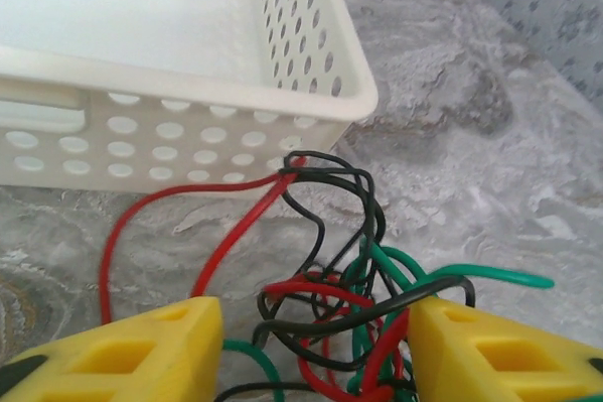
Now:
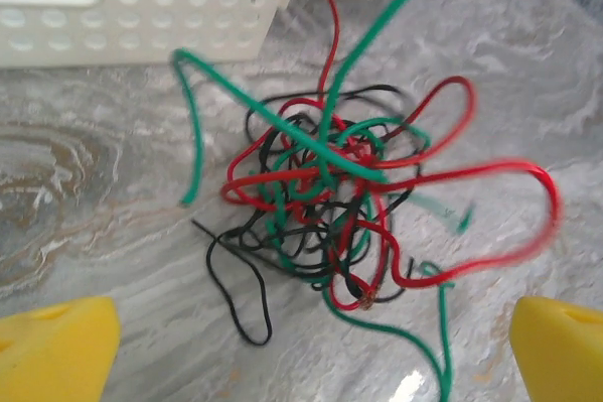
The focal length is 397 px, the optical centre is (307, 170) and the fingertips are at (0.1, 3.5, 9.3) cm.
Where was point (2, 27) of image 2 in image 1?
out of view
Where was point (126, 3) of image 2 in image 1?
[119, 134]
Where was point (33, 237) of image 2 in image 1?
out of view
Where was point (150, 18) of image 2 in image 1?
[149, 150]
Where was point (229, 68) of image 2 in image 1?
[242, 206]
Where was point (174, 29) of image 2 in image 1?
[180, 163]
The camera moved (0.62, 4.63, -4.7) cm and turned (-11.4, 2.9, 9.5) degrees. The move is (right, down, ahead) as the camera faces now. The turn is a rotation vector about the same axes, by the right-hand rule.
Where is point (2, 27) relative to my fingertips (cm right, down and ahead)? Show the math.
Same point in image 1: out of view, so can't triangulate
Estimated depth ≈ 16.2 cm
Right of the camera ≈ -12.7 cm
Down from the camera ≈ -5.9 cm
Offset = (right, down, depth) − fingertips = (-12.7, -5.9, 16.2) − (0.1, 3.5, 9.3) = (-12.8, -9.4, 6.9) cm
If I closed now, would that point be between the fingertips? no
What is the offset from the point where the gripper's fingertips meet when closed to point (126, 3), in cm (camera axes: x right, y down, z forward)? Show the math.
Same point in image 1: (119, 134)
Lens distortion: small
Without the rotation = (119, 134) rotated by (11.4, -2.9, -9.5) degrees = (77, 86)
Disparity in y = 86 − 3 = 83 px
Pixels from centre = 86 − 170 = -84 px
Depth = (focal length × move down − pixels from centre × move ahead) / disparity = (397 × 4.63 − (-84) × (-4.7)) / 83 = (1838.11 − 394.8) / 83 = 1443.31 / 83 = 17.4 cm
Right of the camera ≈ -8.0 cm
Down from the camera ≈ -7.4 cm
Offset = (right, down, depth) − fingertips = (-8.0, -7.4, 17.4) − (0.1, 3.5, 9.3) = (-8.1, -10.9, 8.1) cm
If I closed now, would that point be between the fingertips? no
